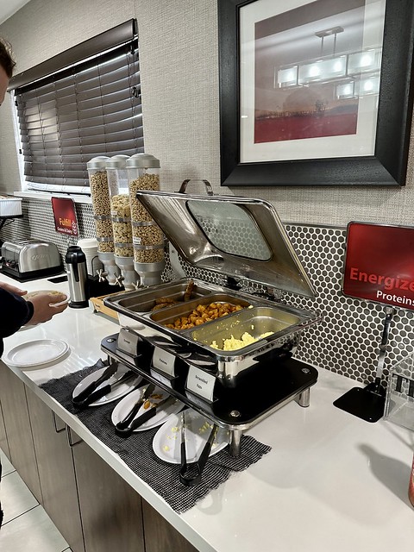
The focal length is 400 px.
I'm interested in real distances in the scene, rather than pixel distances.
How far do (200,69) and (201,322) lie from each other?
0.92 metres

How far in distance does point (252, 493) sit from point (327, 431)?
0.93 ft

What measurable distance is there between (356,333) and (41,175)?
2616mm

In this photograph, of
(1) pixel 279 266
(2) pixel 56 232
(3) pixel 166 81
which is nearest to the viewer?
(1) pixel 279 266

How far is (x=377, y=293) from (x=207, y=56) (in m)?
0.99

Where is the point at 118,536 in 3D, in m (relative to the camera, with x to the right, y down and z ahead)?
(-0.23, 0.67, 1.02)

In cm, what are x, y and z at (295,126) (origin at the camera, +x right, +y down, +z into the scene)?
(26, -44, 116)

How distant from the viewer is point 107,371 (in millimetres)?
1188

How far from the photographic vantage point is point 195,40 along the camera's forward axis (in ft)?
4.67

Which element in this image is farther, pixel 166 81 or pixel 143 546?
pixel 166 81

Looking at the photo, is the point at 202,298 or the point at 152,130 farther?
the point at 152,130

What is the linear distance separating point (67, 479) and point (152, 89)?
150cm

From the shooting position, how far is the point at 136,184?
4.98ft

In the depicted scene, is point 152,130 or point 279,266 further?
point 152,130

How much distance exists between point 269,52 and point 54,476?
1542 millimetres

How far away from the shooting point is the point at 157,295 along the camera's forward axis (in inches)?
52.7

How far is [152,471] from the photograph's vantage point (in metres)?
0.85

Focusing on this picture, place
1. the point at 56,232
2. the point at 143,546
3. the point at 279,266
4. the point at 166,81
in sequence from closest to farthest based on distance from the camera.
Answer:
the point at 143,546 < the point at 279,266 < the point at 166,81 < the point at 56,232

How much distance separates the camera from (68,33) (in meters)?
2.14

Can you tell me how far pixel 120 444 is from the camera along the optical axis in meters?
0.93

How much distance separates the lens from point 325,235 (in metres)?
1.17

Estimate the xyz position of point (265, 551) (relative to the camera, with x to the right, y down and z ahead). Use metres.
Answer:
(0.10, 0.46, 0.66)

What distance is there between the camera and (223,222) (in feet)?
4.09
